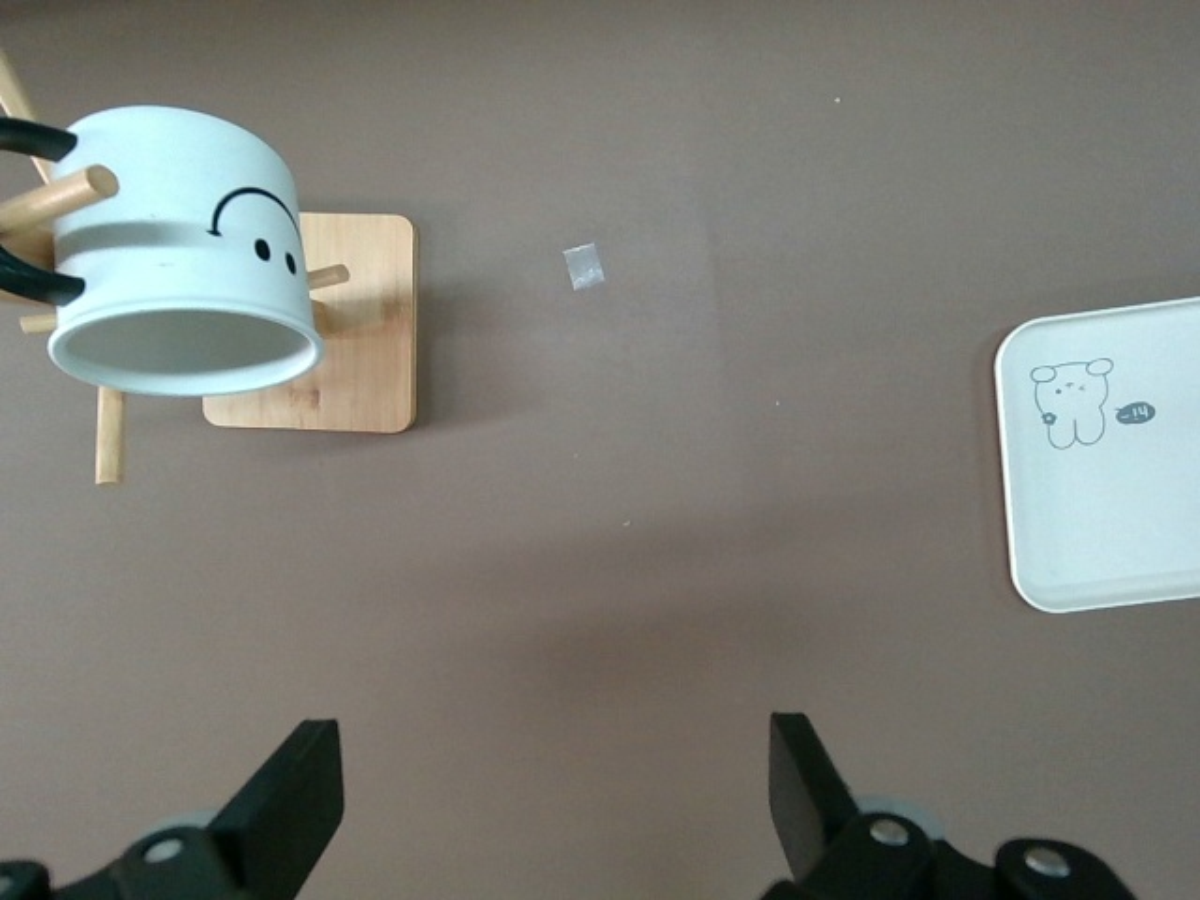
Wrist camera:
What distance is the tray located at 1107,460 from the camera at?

About 53.3 cm from the camera.

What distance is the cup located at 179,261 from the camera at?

About 25.5 cm from the camera.

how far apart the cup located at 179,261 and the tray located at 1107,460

Close to 59.6 cm.

